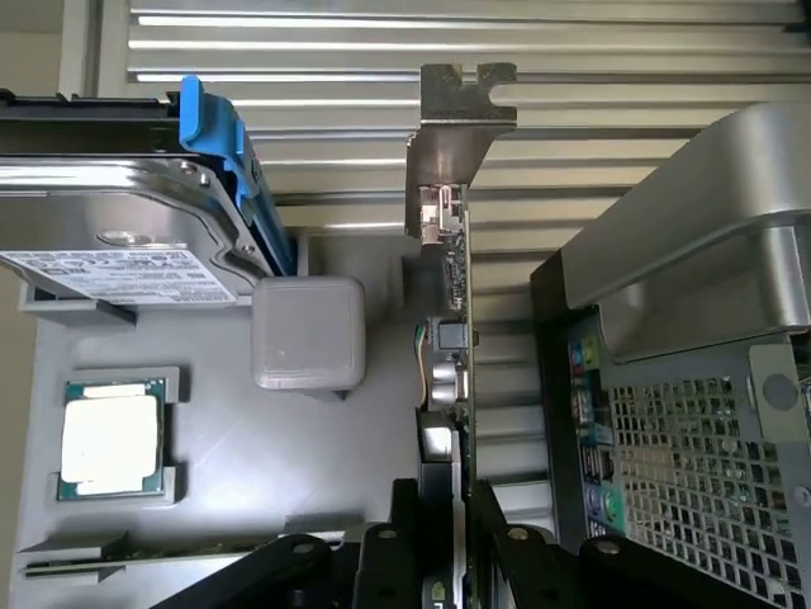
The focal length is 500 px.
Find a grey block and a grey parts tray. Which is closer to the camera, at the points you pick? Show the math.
Grey block: pixel (307, 333), depth ≈ 12.3 cm
Grey parts tray: pixel (255, 496), depth ≈ 24.4 cm
Comparison: 12.3 < 24.4
Closer to the camera: grey block
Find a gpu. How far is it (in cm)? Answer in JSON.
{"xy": [453, 330], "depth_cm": 13.8}
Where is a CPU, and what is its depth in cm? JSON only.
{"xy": [112, 438], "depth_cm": 22.9}
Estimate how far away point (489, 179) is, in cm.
29.8
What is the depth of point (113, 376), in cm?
24.0
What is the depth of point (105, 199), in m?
0.130
